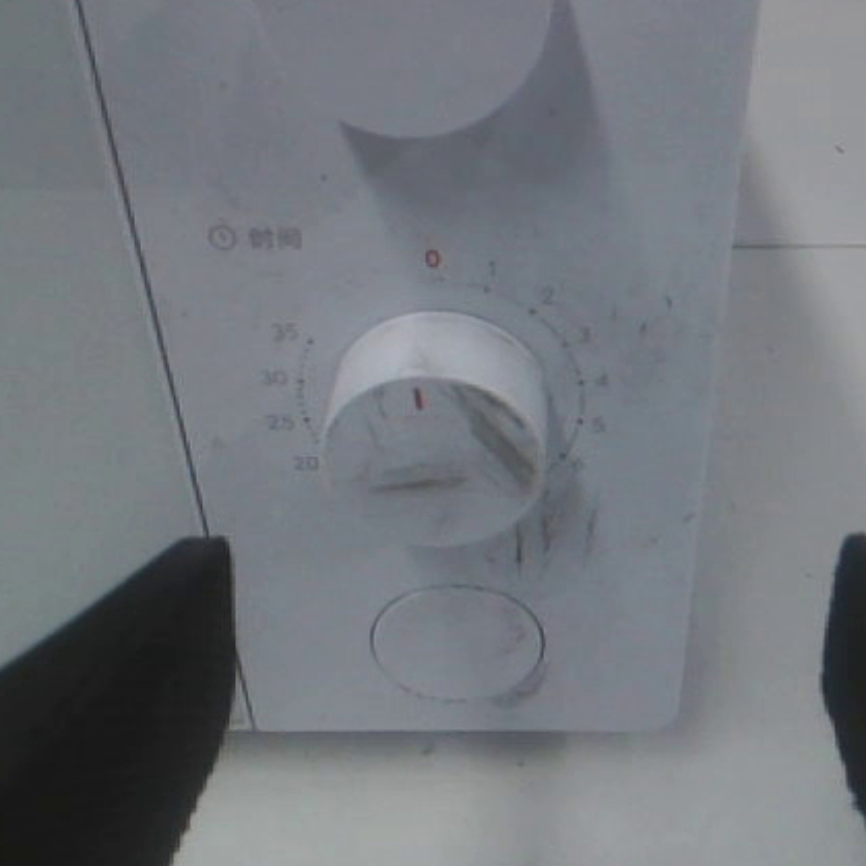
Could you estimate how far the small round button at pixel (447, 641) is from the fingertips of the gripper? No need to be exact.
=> Distance is 10 cm.
